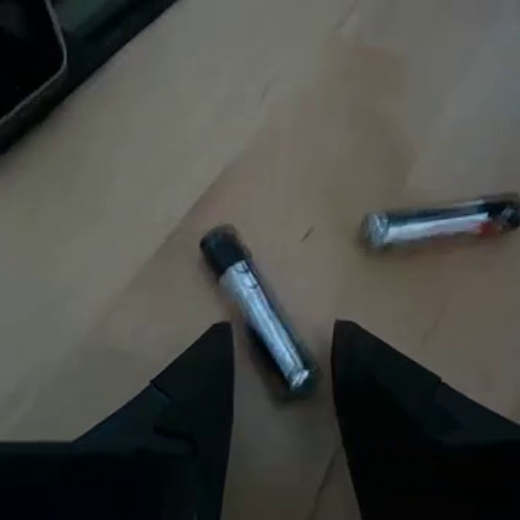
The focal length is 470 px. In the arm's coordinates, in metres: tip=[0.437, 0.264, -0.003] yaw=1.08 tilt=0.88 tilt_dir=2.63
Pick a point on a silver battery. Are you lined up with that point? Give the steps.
Silver battery: at (487, 215)
Where the gripper would land if it went straight down: (272, 342)
Error right in the image ≈ 0.058 m
Error up in the image ≈ 0.034 m
Image right, in the arm's axes = (cos(yaw), sin(yaw)) = (cos(1.08), sin(1.08)) = (0.471, 0.882)
Image up, in the arm's axes = (-sin(yaw), cos(yaw)) = (-0.882, 0.471)
Move = error right × image right + error up × image up = 0.058 × (0.471, 0.882) + 0.034 × (-0.882, 0.471) = (-0.003, 0.067) m
New position = tip + move = (0.437, 0.264) + (-0.003, 0.067) = (0.434, 0.331) m
Distance to move = √((-0.003)² + 0.067²) = 0.067 m
Lined up (within 0.02 m)? 0.067 ≥ 0.02, so no
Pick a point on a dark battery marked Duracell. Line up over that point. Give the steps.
Dark battery marked Duracell: at (227, 254)
Where the gripper would land if it went straight down: (272, 342)
Error right in the image ≈ -0.011 m
Error up in the image ≈ 0.021 m
Image right, in the arm's axes = (cos(yaw), sin(yaw)) = (cos(1.08), sin(1.08)) = (0.471, 0.882)
Image up, in the arm's axes = (-sin(yaw), cos(yaw)) = (-0.882, 0.471)
Move = error right × image right + error up × image up = -0.011 × (0.471, 0.882) + 0.021 × (-0.882, 0.471) = (-0.024, 0.000) m
New position = tip + move = (0.437, 0.264) + (-0.024, 0.000) = (0.413, 0.264) m
Distance to move = √((-0.024)² + 0.000²) = 0.024 m
Lined up before moving (within 0.02 m)? 0.024 ≥ 0.02, so no
